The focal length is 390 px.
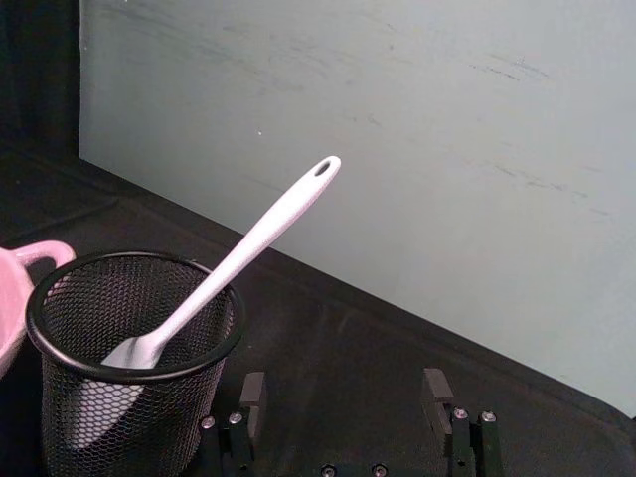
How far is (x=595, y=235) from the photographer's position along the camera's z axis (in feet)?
2.032

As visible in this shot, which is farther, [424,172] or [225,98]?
[225,98]

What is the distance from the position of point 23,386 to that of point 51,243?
0.307ft

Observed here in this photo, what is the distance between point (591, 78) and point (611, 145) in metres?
0.103

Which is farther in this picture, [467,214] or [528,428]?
[467,214]

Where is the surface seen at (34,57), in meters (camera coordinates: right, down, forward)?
(-0.537, -0.346, 0.735)

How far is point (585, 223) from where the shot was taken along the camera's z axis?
0.617 meters

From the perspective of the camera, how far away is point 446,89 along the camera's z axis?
0.612 metres

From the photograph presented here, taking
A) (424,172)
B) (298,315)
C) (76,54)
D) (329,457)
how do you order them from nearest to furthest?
(329,457) < (298,315) < (424,172) < (76,54)

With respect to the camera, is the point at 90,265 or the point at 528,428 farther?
the point at 528,428

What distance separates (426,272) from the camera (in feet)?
2.395

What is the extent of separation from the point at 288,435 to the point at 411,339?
0.170 metres

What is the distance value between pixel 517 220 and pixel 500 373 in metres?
0.345

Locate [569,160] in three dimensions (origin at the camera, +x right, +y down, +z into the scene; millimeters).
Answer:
(386, -121, 593)

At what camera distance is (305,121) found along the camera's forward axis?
0.698 metres

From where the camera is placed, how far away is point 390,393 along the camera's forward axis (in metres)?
0.324

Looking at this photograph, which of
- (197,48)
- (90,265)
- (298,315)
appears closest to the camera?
(90,265)

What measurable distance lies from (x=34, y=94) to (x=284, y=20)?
1.719ft

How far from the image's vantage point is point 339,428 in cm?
28.2

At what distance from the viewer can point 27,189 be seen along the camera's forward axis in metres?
0.403

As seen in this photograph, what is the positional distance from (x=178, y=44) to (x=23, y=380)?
25.91 inches

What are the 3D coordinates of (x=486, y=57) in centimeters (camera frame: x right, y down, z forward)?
(25.2, -27.3, 58.0)

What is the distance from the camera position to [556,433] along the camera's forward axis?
1.124ft
